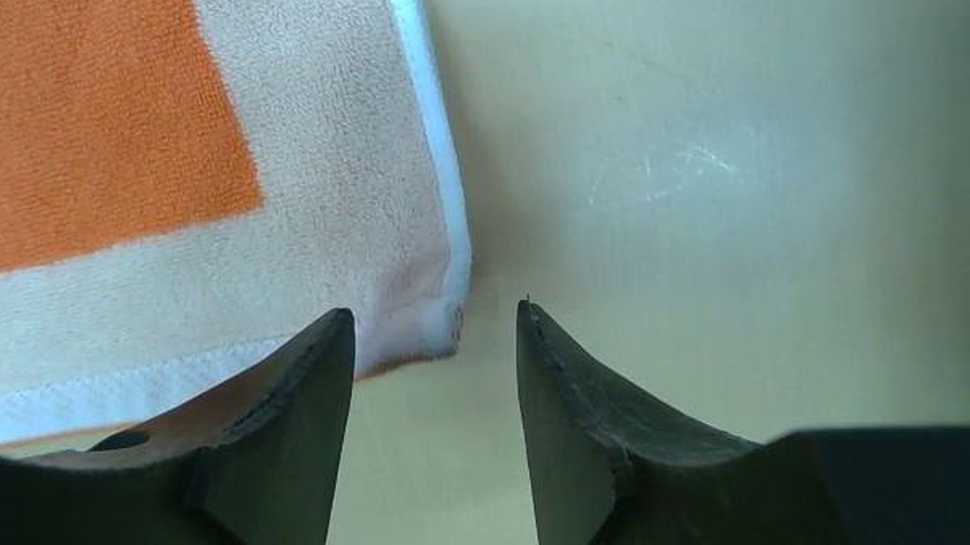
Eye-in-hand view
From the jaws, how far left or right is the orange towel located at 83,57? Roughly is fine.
9 cm to the left
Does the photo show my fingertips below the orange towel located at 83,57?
yes
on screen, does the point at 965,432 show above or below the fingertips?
below
